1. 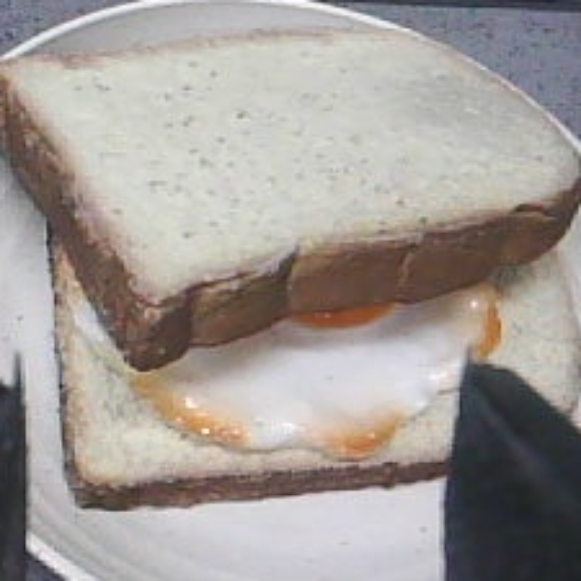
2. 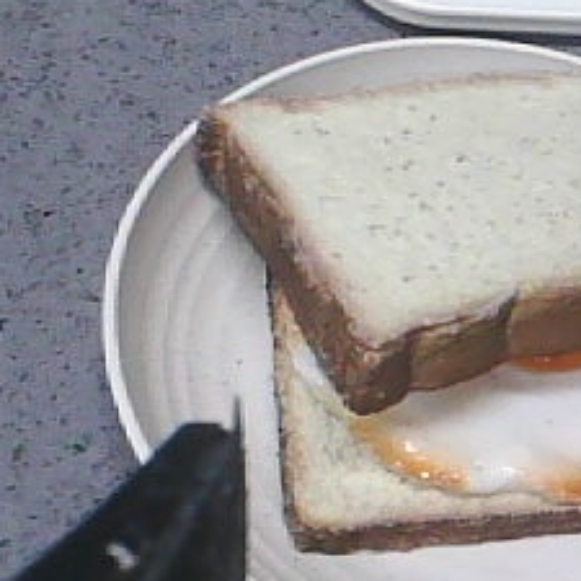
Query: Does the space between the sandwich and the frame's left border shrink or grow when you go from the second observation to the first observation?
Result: Shrink.
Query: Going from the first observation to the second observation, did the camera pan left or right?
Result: Left.
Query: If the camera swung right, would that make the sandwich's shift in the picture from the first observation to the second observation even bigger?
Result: No.
